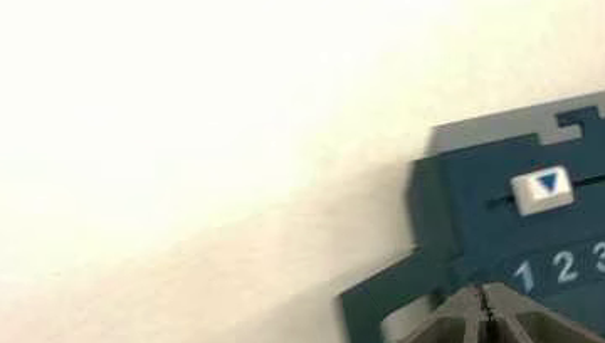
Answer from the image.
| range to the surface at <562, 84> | 34 centimetres. |
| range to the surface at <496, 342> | 12 centimetres. |
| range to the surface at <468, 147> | 25 centimetres. |
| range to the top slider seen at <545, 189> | 24 centimetres. |
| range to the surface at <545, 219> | 25 centimetres. |
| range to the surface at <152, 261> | 35 centimetres. |
